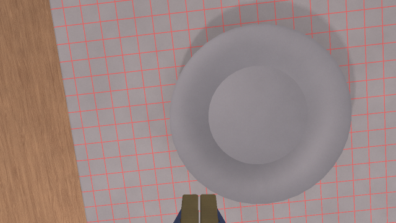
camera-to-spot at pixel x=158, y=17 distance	281 mm.
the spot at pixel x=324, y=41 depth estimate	282 mm.
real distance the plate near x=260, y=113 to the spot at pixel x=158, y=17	145 mm.
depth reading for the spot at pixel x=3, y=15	1071 mm.
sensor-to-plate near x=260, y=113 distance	288 mm.
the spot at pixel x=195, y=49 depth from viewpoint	284 mm.
